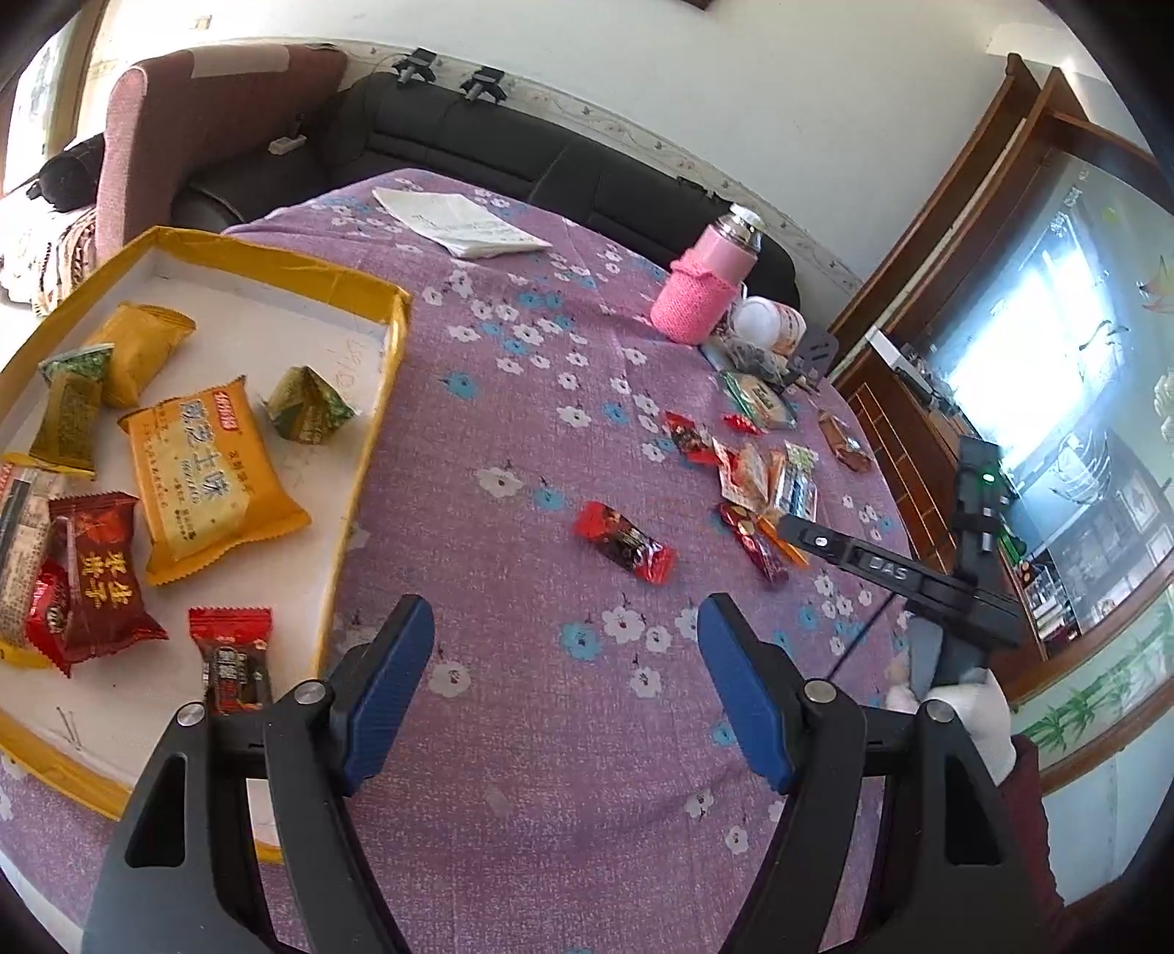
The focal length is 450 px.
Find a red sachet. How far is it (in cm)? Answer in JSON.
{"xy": [613, 534], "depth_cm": 26.2}
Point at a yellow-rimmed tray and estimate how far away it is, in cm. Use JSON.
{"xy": [266, 310], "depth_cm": 24.7}
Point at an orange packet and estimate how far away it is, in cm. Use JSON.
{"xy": [213, 494], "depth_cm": 15.3}
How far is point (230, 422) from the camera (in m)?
0.174
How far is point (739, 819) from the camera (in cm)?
18.4
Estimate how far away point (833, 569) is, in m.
0.372
